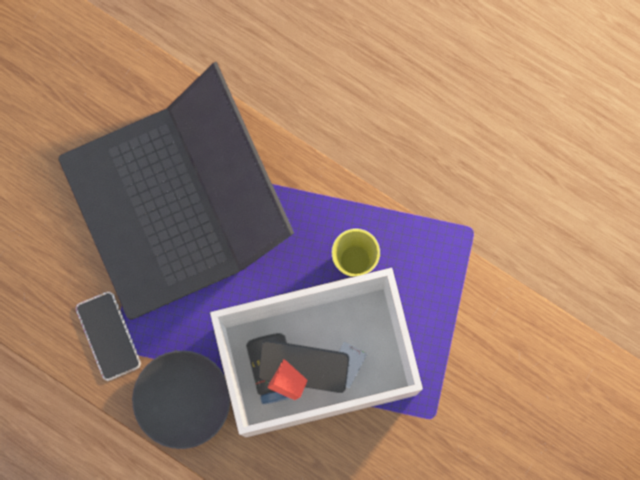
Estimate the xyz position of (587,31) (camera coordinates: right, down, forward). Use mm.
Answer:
(581, -453, 3805)

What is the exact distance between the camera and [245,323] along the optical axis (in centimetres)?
302.8

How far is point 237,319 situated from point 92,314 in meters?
0.27

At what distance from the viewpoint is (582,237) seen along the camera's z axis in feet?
12.29

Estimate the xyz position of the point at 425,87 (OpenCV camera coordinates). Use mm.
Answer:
(228, -330, 3791)

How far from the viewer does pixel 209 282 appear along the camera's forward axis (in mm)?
3029

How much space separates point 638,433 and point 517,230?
83.4 cm

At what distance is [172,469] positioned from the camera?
12.091 ft

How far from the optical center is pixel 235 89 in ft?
12.44

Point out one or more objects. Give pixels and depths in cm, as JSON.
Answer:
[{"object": "box", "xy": [288, 381], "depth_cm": 291.4}, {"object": "bowl", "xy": [181, 399], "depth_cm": 301.1}]

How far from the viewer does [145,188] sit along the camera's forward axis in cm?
305.1

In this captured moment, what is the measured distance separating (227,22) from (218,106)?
35.94 inches

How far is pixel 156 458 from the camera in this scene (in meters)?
3.69

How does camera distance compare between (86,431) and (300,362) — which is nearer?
(300,362)

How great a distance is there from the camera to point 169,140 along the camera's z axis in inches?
120.54

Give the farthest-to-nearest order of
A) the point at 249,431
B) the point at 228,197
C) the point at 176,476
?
the point at 176,476
the point at 228,197
the point at 249,431

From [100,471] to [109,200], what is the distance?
85.0 cm

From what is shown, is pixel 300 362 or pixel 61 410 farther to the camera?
pixel 61 410
